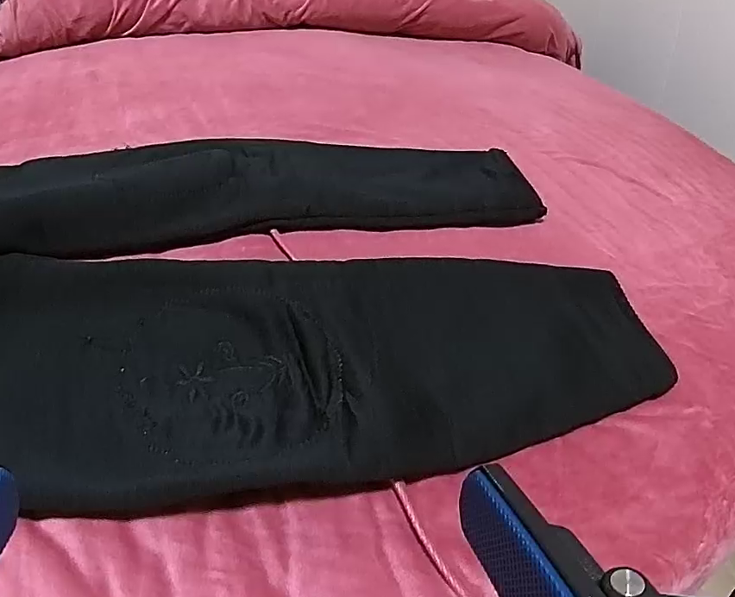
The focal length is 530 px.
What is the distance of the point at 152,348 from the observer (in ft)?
1.07

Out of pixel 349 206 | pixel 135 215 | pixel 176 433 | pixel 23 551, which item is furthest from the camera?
pixel 349 206

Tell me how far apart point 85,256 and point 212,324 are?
135 millimetres

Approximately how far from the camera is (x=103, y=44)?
956mm

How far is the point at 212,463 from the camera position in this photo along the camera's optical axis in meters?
0.28

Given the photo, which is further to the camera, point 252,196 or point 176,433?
point 252,196

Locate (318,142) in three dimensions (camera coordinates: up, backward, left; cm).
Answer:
(18.7, -62.1, 5.4)

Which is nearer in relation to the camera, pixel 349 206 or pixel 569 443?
pixel 569 443

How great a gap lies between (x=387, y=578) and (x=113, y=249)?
318mm

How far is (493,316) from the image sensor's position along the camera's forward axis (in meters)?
0.41

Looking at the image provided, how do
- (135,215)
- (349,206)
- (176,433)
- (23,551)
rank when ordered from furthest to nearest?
(349,206), (135,215), (176,433), (23,551)

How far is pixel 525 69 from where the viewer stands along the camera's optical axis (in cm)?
117.1

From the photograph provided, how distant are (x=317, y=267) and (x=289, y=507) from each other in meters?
0.19

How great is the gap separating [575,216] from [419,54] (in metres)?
0.67

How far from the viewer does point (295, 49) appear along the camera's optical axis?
98.9 cm

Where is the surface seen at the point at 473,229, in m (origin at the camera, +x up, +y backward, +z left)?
(0.068, -0.522, -0.107)

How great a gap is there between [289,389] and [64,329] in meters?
0.16

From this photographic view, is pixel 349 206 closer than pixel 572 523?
No

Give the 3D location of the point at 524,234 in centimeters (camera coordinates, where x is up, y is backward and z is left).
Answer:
(6.5, -53.5, -16.6)

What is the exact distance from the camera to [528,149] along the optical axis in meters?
0.72

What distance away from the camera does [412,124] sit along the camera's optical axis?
0.72 metres

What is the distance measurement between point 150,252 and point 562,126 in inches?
28.69

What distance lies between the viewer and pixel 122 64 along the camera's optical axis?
830 millimetres
